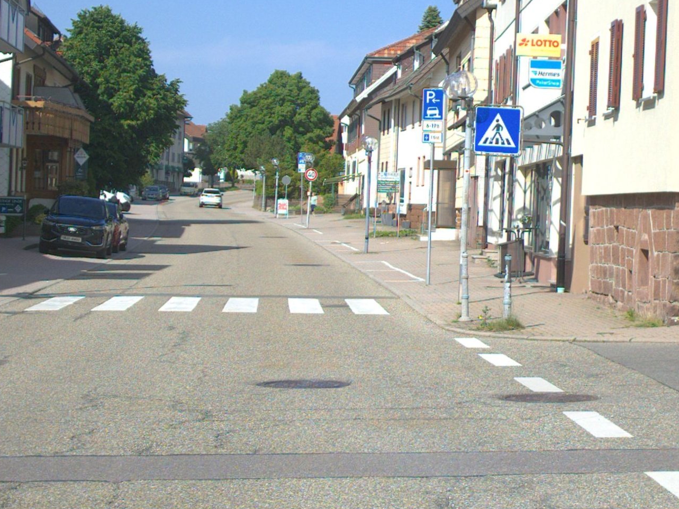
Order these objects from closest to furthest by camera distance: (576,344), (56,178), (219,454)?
(219,454) < (576,344) < (56,178)

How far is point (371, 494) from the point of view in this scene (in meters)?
9.50

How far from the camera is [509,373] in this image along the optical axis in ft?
54.6

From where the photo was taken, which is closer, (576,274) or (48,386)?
(48,386)

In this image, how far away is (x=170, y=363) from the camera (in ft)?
58.5

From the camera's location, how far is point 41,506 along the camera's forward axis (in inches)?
366

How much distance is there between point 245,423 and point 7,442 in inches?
71.1

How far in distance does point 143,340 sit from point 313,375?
4.95 meters

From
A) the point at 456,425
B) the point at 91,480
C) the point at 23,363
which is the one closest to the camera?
the point at 91,480

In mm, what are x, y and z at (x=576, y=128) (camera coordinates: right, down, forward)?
(4217, -2229, 32251)

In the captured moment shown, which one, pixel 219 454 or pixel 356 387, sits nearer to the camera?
pixel 219 454

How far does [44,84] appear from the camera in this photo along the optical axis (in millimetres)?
71478

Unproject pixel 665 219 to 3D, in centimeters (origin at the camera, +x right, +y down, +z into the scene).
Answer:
(438, -46, 2430)

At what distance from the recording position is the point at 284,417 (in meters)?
13.1

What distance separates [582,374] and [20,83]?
173ft

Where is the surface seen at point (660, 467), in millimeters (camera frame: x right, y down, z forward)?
(1854, 1226, 10444)

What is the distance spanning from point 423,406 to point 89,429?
8.99 feet

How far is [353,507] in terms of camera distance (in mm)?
9174

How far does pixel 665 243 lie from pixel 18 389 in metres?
11.6

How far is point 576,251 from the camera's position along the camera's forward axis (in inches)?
1256

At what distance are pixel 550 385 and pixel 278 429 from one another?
3.79 m

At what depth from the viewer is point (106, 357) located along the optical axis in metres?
18.4
